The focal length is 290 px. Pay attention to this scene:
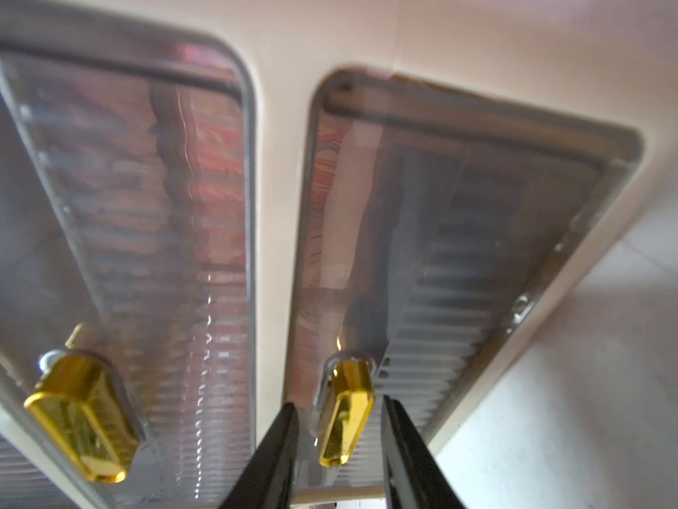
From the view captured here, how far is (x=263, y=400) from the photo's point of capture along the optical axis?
93mm

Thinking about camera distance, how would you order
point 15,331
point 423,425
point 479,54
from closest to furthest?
point 479,54 → point 15,331 → point 423,425

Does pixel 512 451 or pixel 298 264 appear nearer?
pixel 298 264

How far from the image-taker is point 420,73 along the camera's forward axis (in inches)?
1.91

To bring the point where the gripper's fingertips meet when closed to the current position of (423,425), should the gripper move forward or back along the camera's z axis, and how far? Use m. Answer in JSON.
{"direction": "forward", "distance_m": 0.024}

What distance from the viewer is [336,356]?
87 millimetres

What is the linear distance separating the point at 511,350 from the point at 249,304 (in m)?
0.086

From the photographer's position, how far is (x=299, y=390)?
9.3 cm

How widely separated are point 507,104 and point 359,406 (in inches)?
3.15

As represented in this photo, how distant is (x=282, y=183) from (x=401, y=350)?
0.062 m

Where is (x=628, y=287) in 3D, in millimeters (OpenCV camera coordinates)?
(76, 8, 73)

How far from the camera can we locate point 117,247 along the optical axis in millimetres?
62

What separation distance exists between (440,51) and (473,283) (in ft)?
0.175

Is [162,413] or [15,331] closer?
[15,331]

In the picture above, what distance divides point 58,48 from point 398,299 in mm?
79

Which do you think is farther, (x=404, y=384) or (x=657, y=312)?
(x=404, y=384)

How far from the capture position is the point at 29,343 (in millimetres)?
74

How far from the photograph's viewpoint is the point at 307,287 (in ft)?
0.235

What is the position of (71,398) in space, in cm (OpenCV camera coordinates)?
(-6.6, 3.3, 7.2)

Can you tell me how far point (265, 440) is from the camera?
7.5 centimetres

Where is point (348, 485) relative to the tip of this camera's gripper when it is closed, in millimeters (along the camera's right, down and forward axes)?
(3, 60, 51)

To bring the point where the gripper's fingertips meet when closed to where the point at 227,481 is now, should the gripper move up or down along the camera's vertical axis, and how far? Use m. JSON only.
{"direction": "down", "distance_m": 0.046}

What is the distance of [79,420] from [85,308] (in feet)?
0.098

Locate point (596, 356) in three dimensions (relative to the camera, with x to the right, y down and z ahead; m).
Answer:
(0.072, 0.027, 0.079)

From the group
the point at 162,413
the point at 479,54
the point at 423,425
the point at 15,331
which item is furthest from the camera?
the point at 423,425

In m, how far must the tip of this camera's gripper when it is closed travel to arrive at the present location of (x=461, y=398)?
0.048

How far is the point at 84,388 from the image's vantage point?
0.242ft
